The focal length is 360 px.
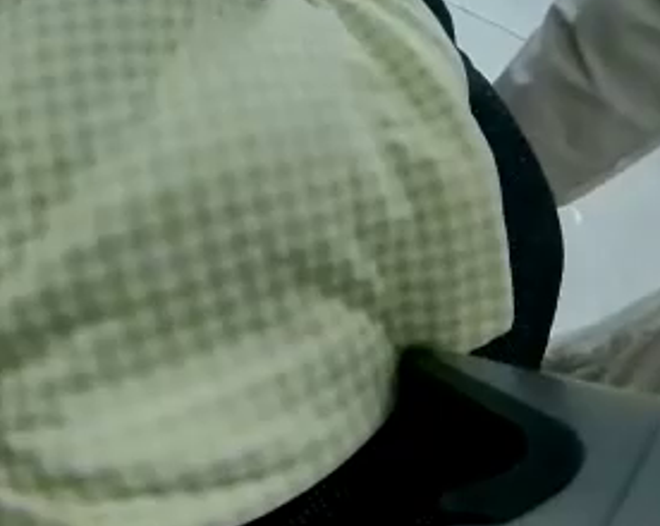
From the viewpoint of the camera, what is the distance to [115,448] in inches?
2.81

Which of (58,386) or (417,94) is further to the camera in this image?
(417,94)

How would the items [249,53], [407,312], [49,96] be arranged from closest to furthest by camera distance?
[49,96] < [249,53] < [407,312]

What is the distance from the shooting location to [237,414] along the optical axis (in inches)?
3.42

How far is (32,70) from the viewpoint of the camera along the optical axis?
0.196 ft

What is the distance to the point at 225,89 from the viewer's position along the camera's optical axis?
0.08 meters

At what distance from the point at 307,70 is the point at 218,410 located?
0.309ft

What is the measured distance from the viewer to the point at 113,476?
7.0 cm

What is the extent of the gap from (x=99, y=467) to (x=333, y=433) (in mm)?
62

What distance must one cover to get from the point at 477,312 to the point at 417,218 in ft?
0.13

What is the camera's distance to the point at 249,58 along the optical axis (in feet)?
0.29

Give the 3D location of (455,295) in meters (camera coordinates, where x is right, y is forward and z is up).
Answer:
(0.041, 0.127, -0.011)

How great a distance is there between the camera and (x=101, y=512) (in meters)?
0.07

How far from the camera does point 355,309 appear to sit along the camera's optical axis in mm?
111

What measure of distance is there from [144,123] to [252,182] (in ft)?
0.10

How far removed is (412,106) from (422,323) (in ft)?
0.23

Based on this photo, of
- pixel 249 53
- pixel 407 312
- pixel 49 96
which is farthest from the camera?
pixel 407 312

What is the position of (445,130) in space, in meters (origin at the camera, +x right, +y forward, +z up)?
(0.040, 0.120, 0.042)

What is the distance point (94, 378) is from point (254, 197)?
2.34 inches

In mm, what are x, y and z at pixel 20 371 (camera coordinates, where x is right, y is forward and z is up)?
(-69, 64, -30)

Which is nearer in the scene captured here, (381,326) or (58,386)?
(58,386)

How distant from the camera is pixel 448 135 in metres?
0.12
